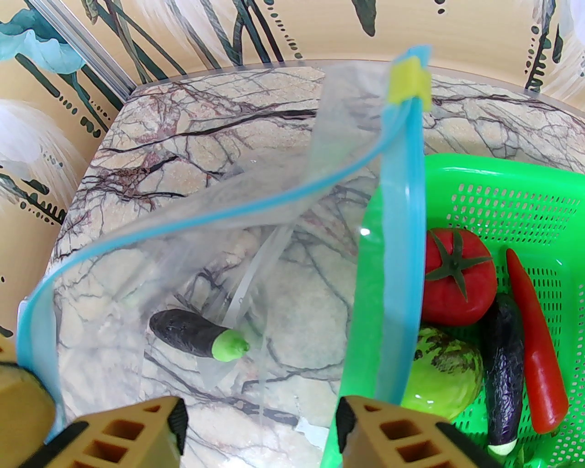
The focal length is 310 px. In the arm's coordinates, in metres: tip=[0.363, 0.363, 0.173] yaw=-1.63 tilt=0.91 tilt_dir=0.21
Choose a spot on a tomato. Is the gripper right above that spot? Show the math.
Tomato: at (460, 270)
Going straight down, the gripper lands at: (334, 365)
Error right in the picture ≈ 0.099 m
Error up in the picture ≈ 0.054 m
Picture right, in the arm's axes = (cos(yaw), sin(yaw)) = (cos(-1.63), sin(-1.63)) = (-0.059, -0.998)
Picture up, in the arm's axes = (-sin(yaw), cos(yaw)) = (0.998, -0.059)
Move = error right × picture right + error up × picture up = 0.099 × (-0.059, -0.998) + 0.054 × (0.998, -0.059) = (0.048, -0.102) m
Target = tip + move = (0.363, 0.363) + (0.048, -0.102) = (0.411, 0.261) m
Distance to move = √(0.048² + (-0.102)²) = 0.113 m
Lined up (within 0.02 m)? 0.113 ≥ 0.02, so no
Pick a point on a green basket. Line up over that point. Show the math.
Green basket: at (498, 210)
Going straight down, the gripper lands at: (334, 365)
Error right in the picture ≈ 0.149 m
Error up in the picture ≈ 0.096 m
Picture right, in the arm's axes = (cos(yaw), sin(yaw)) = (cos(-1.63), sin(-1.63)) = (-0.059, -0.998)
Picture up, in the arm's axes = (-sin(yaw), cos(yaw)) = (0.998, -0.059)
Move = error right × picture right + error up × picture up = 0.149 × (-0.059, -0.998) + 0.096 × (0.998, -0.059) = (0.087, -0.154) m
Target = tip + move = (0.363, 0.363) + (0.087, -0.154) = (0.450, 0.209) m
Distance to move = √(0.087² + (-0.154)²) = 0.177 m
Lined up before moving (within 0.02 m)? 0.177 ≥ 0.02, so no
